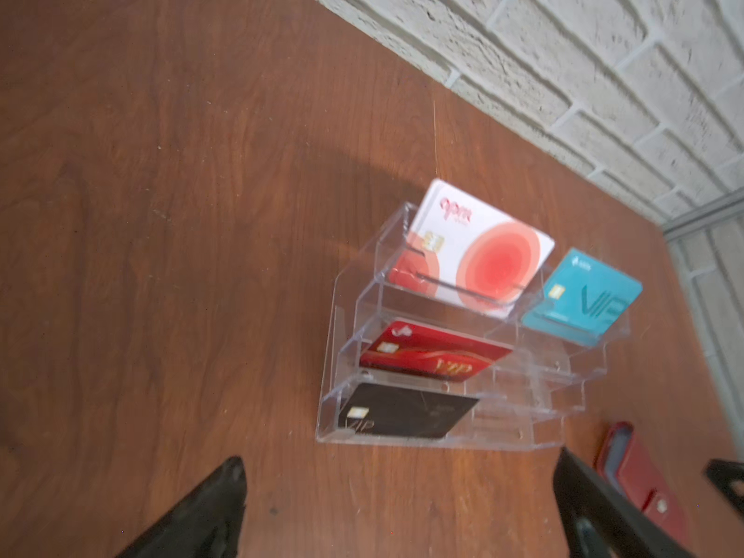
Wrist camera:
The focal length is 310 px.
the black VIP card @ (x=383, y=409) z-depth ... 0.185 meters.
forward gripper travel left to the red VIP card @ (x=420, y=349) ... 0.087 meters.
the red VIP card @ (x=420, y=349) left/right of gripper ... Right.
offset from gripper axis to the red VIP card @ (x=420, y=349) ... 0.013 meters to the right, 0.023 meters down.
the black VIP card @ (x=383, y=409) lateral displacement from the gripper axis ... 0.009 meters to the left.
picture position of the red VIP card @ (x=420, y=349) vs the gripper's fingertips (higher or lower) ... Higher.
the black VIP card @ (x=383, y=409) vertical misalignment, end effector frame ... 0.054 meters down.
